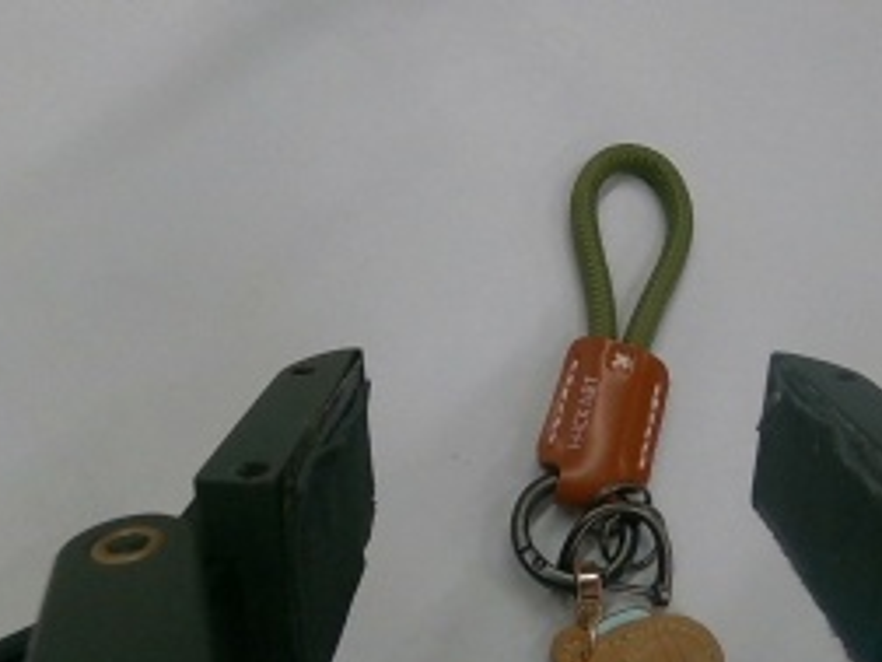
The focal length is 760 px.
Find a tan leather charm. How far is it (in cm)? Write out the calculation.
Pixel: (603, 425)
Edge pixels: (583, 505), (620, 344)
Apparent span = √((620 − 583)² + (505 − 344)²) = 165 px
Actual span ≈ 3.8 cm
Distance = focal length × actual span ÷ apparent span = 760 × 3.8 ÷ 165 = 17.5 cm
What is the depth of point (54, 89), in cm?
20.0
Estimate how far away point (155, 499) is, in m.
0.16
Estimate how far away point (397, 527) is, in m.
0.17
